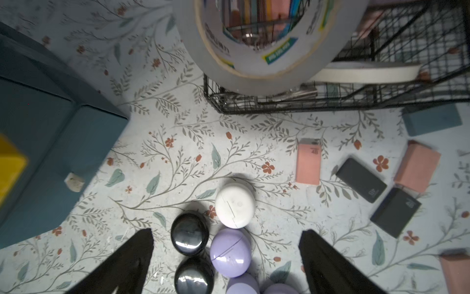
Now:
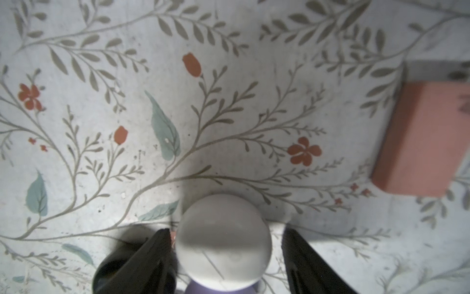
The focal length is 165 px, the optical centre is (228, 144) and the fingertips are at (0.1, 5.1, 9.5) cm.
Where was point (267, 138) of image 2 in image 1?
[254, 161]
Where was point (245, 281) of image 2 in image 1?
[243, 218]
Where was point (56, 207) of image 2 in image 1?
[160, 190]
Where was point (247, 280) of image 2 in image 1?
[244, 218]
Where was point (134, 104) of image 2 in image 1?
[206, 146]
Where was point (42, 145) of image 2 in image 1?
[166, 160]
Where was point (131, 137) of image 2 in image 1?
[202, 158]
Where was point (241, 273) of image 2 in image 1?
[242, 213]
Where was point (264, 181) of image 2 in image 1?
[253, 180]
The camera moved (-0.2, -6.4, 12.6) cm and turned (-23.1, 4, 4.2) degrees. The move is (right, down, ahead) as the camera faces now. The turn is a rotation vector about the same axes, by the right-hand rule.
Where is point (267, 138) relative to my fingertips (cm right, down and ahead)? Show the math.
In image 1: (254, 161)
Lens distortion: small
With the camera's turn undone = (254, 161) rotated by (23.1, -4, -4.2) degrees = (242, 91)
Shift in y = 91 - 138 = -47 px
Pixels from centre = 91 - 144 = -53 px
Depth = (focal length * move down - pixels from centre * move ahead) / shift = (165 * (-6.4) - (-53) * 12.6) / (-47) = (-1056 - (-667.8)) / (-47) = -388.2 / (-47) = 8.3 cm
Right of the camera = (x - centre x) * depth / focal length = (267 - 228) * 8.3 / 165 = 2.0 cm
Down from the camera = (y - centre y) * depth / focal length = (138 - 144) * 8.3 / 165 = -0.3 cm
From the fingertips = (right, down, depth) - fingertips = (2.0, -0.3, 8.3) - (0.1, 5.1, 9.5) = (1.9, -5.4, -1.2) cm
Is that point where the fingertips would close? no
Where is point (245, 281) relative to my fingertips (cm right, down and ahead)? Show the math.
In image 1: (243, 218)
Lens distortion: small
With the camera's turn undone = (243, 218) rotated by (23.1, -4, -4.2) degrees = (233, 146)
Shift in y = 146 - 281 = -135 px
Pixels from centre = 146 - 144 = 2 px
Depth = (focal length * move down - pixels from centre * move ahead) / shift = (165 * (-6.4) - 2 * 12.6) / (-135) = (-1056 - 25.2) / (-135) = -1081.2 / (-135) = 8.0 cm
Right of the camera: about 0.9 cm
Down from the camera: about 6.2 cm
From the fingertips = (right, down, depth) - fingertips = (0.9, 6.2, 8.0) - (0.1, 5.1, 9.5) = (0.8, 1.1, -1.5) cm
Is that point where the fingertips would close? yes
